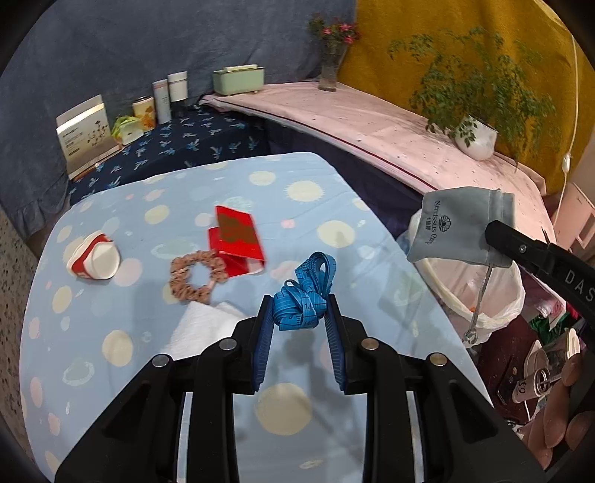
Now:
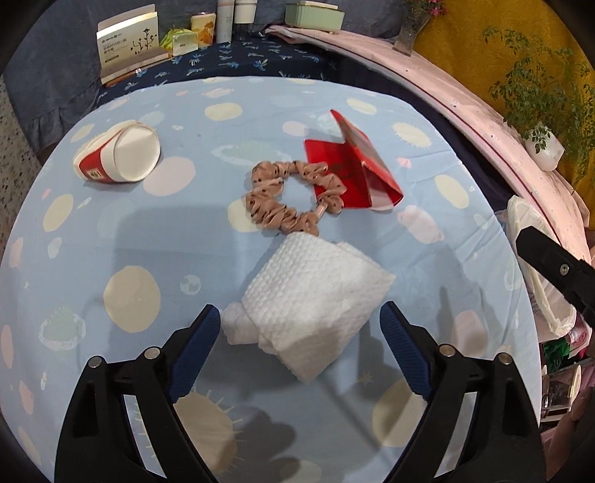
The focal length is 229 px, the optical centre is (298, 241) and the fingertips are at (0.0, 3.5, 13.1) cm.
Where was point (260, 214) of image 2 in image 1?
[176, 293]
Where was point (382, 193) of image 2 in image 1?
[256, 260]
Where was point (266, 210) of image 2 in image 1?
[177, 291]
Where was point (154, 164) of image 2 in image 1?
[117, 266]
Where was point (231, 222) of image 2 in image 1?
[164, 298]
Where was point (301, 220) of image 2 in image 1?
[196, 293]
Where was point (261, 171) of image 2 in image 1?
[175, 265]
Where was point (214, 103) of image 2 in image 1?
[151, 207]
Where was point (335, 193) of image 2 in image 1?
[218, 271]
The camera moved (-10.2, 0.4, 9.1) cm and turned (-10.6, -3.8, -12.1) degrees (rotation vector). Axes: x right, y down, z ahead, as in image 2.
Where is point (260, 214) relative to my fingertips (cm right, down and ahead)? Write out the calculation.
Same point in image 1: (176, 293)
Lens distortion: too large to triangulate
Depth by eye ≈ 15.3 cm
Right of the camera = (x - centre x) · depth / focal length = (260 - 298) · 15.3 / 229 = -2.5 cm
Down from the camera = (y - centre y) · depth / focal length = (214 - 241) · 15.3 / 229 = -1.8 cm
Offset = (right, down, depth) - fingertips = (-2.5, -1.8, 15.3) - (0.0, 3.5, 13.1) = (-2.5, -5.3, 2.2) cm
Between the fingers? no
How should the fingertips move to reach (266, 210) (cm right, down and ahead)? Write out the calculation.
Same point in image 1: (177, 291)
Lens distortion: too large to triangulate
Depth by eye ≈ 15.1 cm
Right of the camera = (x - centre x) · depth / focal length = (266 - 298) · 15.1 / 229 = -2.1 cm
Down from the camera = (y - centre y) · depth / focal length = (210 - 241) · 15.1 / 229 = -2.0 cm
Offset = (right, down, depth) - fingertips = (-2.1, -2.0, 15.1) - (0.0, 3.5, 13.1) = (-2.1, -5.5, 2.0) cm
Between the fingers? no
